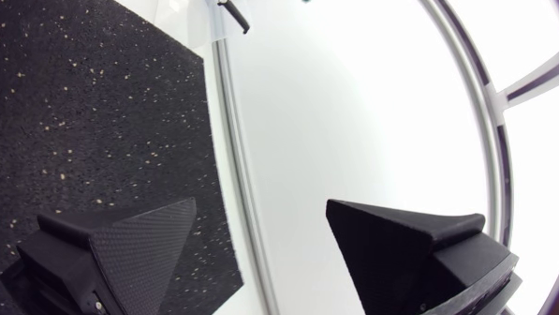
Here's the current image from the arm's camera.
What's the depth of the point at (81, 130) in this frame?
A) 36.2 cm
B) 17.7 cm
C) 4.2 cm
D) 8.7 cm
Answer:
B) 17.7 cm
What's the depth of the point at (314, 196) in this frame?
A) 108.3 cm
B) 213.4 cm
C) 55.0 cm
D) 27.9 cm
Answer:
C) 55.0 cm
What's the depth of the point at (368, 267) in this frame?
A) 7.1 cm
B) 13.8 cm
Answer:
A) 7.1 cm
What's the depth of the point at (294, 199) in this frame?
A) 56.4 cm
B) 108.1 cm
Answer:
A) 56.4 cm
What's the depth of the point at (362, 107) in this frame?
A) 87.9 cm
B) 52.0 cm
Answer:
B) 52.0 cm
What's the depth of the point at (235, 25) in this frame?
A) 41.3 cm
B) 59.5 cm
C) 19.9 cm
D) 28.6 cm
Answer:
A) 41.3 cm
